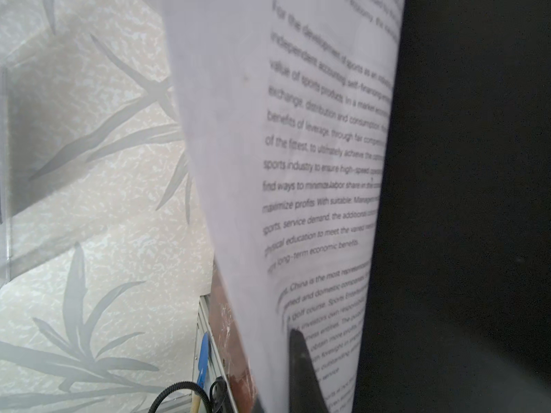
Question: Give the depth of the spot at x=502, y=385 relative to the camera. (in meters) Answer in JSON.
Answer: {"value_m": 0.088}

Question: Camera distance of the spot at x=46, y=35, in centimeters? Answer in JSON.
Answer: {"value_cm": 39.4}

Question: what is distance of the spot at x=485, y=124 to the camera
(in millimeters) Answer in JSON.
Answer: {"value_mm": 96}

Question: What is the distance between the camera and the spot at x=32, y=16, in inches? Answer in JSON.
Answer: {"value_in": 15.0}

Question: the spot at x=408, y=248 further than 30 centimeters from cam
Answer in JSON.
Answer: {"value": false}

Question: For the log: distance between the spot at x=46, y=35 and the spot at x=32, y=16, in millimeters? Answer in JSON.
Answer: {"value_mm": 25}

